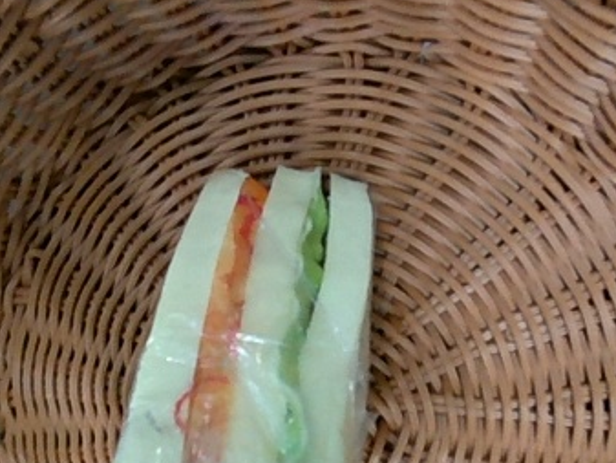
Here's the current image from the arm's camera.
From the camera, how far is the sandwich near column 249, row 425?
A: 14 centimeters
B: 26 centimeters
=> A
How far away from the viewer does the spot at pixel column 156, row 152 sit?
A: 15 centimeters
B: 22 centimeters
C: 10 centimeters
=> B
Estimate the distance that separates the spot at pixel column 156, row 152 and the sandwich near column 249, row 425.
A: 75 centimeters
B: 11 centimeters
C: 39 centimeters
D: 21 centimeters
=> B
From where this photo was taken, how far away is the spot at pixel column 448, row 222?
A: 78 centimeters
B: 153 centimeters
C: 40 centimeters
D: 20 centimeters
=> D
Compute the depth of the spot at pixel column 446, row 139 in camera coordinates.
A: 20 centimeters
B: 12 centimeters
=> A
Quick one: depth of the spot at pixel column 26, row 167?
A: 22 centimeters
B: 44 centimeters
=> A
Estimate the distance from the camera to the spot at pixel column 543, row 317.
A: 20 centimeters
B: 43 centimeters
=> A
